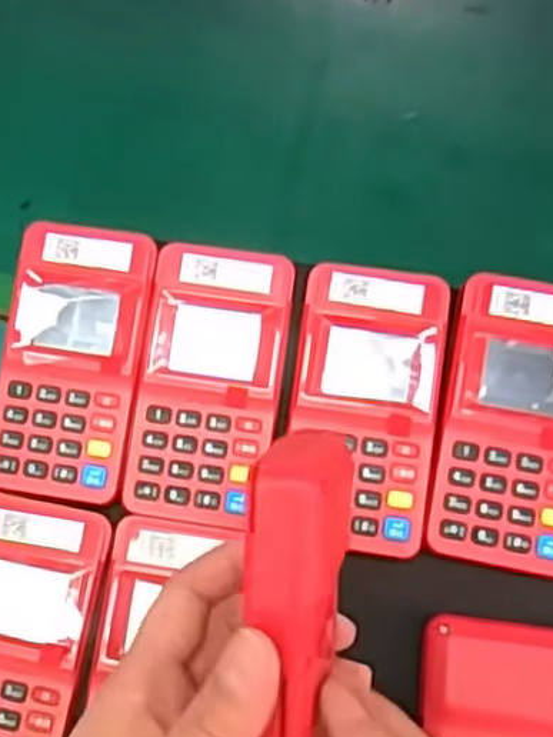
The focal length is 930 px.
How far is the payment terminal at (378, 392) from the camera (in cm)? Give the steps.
Opposite edges: (390, 270), (352, 550)
Physical span ≈ 12.2 cm
Apparent span = √((390 − 352)² + (550 − 270)²) = 283 px
Depth = focal length × physical span ÷ apparent span = 930 × 12.2 ÷ 283 = 40.1 cm
